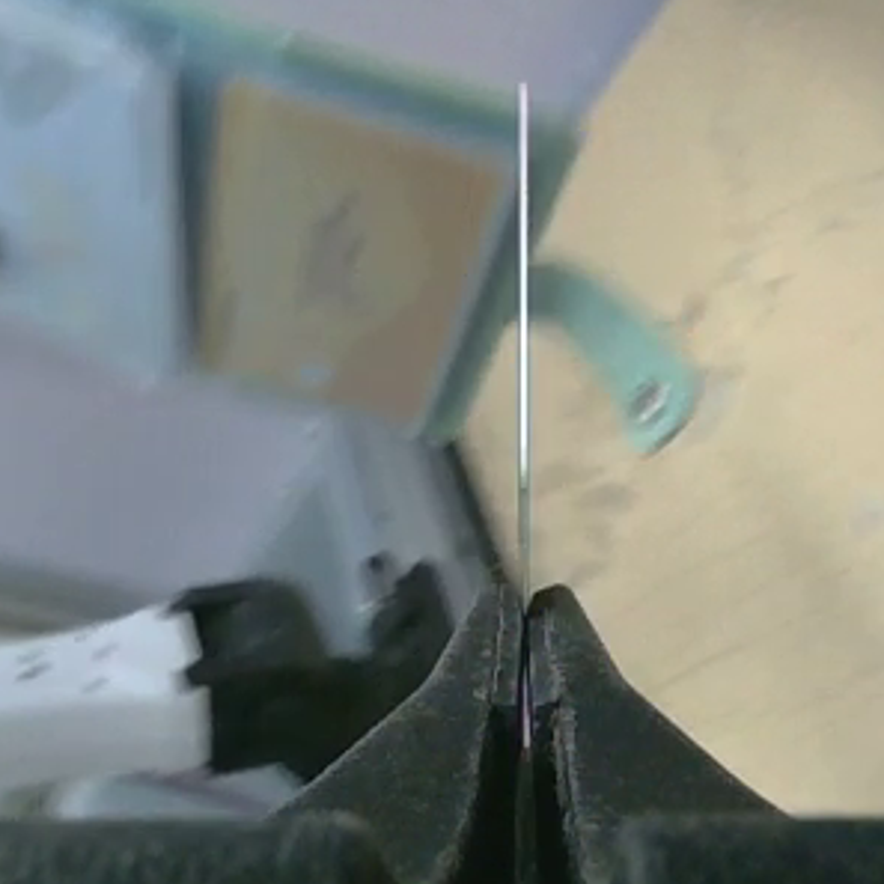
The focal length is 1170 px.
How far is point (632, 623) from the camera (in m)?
0.54
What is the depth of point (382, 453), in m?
0.76
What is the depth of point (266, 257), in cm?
24.4
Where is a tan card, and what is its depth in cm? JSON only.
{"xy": [352, 224], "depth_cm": 23.3}
